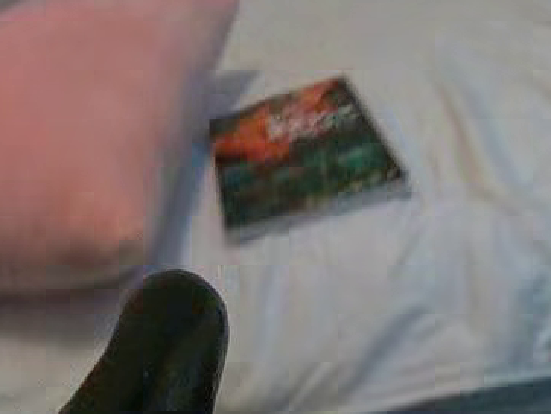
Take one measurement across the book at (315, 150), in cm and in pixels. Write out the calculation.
Real size ≈ 13.5 cm
Edges: (218, 177), (378, 133)
Size in pixels = √((378 − 218)² + (177 − 133)²) = 166 px
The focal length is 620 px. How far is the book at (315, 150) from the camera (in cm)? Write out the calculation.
Distance = focal length × real size / size in pixels = 620 × 13.5 / 166 = 50.4 cm
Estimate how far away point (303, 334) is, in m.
0.401
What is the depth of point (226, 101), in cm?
63.4
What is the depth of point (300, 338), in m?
0.400
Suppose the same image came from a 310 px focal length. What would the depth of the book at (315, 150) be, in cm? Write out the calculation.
Distance = focal length × real size / size in pixels = 310 × 13.5 / 166 = 25.2 cm
